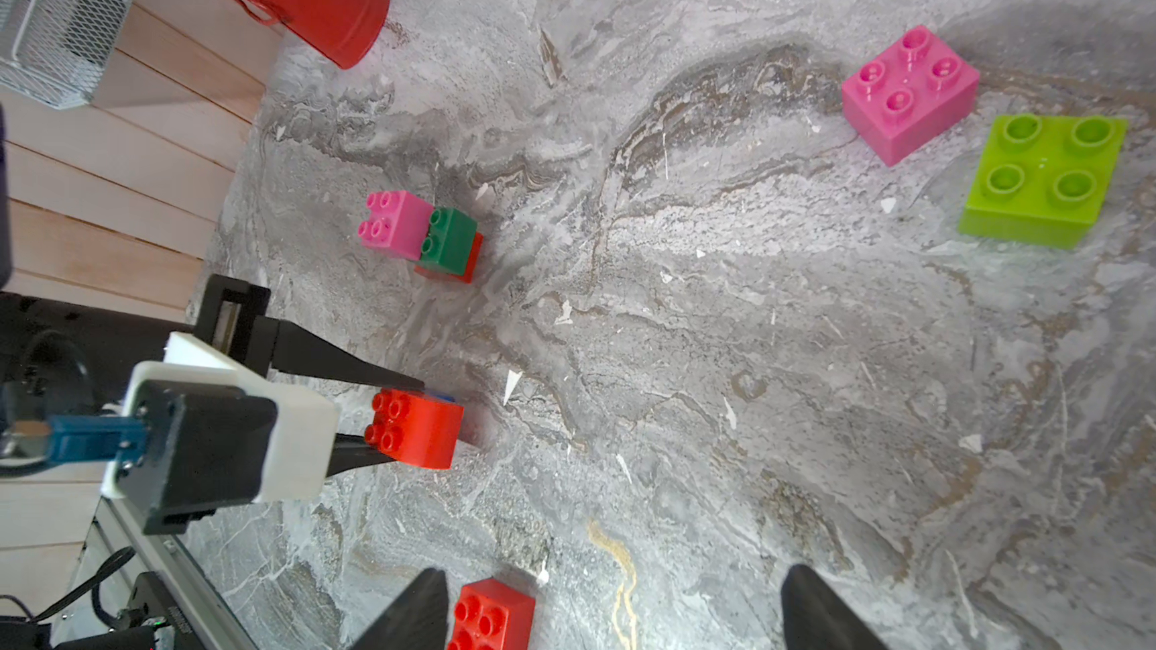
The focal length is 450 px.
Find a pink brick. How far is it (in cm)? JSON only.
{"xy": [909, 95], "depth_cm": 16.2}
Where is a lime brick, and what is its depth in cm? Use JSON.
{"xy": [1043, 176], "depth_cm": 14.1}
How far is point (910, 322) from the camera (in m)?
0.167
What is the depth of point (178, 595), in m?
0.385
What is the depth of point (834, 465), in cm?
17.0
